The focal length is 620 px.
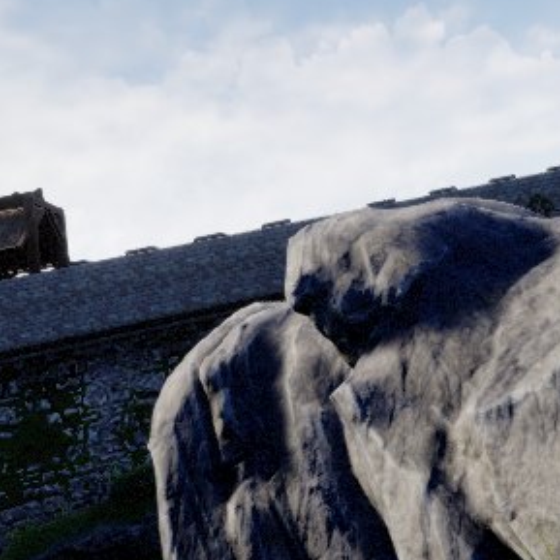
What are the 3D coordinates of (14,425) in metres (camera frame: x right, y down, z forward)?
(-8.97, 4.77, 25.40)

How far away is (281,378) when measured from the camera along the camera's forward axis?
204 inches

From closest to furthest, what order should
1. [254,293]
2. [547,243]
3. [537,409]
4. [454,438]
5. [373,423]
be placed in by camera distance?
[537,409], [454,438], [373,423], [547,243], [254,293]

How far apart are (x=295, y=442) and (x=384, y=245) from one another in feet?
5.32

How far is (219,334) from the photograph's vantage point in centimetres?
594

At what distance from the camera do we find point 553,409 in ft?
8.24

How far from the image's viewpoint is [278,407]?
504 cm

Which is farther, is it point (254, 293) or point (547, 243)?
point (254, 293)

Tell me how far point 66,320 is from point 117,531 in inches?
346

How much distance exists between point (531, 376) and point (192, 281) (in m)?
22.5

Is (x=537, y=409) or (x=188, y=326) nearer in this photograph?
(x=537, y=409)

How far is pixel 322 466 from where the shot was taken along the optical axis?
14.8ft

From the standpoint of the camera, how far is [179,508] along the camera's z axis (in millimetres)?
5016

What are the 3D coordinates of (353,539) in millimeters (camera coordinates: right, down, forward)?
(504, 1568, 4160)

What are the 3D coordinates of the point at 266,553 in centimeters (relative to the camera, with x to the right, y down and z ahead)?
(-3, 172, 448)

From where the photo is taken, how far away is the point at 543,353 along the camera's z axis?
110 inches

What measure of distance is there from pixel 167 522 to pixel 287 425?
1.04 meters

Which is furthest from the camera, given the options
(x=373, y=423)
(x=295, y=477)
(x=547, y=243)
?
(x=295, y=477)

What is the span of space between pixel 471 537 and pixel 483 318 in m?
1.16

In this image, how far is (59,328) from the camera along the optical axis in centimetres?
2506

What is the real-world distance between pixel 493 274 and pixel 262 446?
2195mm

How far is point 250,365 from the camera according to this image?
5.41 m
